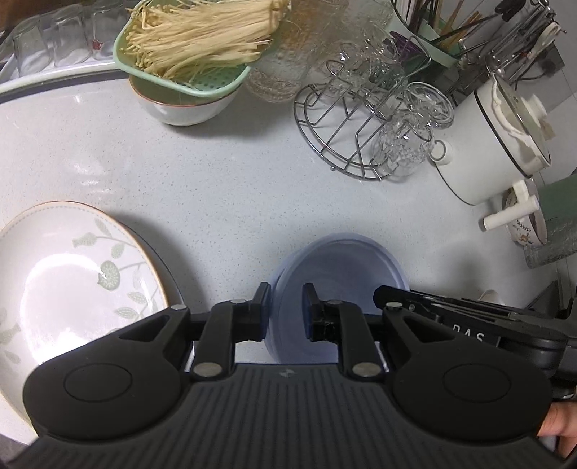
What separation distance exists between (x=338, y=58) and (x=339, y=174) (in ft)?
0.48

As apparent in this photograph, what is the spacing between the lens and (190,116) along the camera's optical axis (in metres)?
0.23

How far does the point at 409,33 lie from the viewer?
11.55 inches

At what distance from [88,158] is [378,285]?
305 mm

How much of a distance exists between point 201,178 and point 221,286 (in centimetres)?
10.8

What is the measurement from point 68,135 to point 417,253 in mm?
449

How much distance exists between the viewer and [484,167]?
0.33m

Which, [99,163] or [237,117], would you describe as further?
[237,117]

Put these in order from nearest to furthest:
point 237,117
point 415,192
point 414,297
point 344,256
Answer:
point 414,297 < point 344,256 < point 237,117 < point 415,192

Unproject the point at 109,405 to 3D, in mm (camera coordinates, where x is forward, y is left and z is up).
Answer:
(39, 39, -39)

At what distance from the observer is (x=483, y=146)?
0.31 metres

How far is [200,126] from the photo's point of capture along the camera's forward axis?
0.28 metres

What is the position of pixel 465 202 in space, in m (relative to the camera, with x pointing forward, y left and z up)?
(0.408, -0.318, 0.043)

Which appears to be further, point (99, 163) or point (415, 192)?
point (415, 192)

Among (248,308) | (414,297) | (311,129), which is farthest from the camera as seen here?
(311,129)

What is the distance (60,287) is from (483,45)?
2.469ft

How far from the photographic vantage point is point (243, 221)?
25.7cm

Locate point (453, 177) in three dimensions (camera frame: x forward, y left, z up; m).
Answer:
(0.380, -0.272, 0.081)

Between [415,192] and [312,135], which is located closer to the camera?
[312,135]

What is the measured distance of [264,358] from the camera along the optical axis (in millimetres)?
218

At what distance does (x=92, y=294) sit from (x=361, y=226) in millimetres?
282

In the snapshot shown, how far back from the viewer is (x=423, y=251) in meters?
0.33

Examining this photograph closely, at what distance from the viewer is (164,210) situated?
233 mm
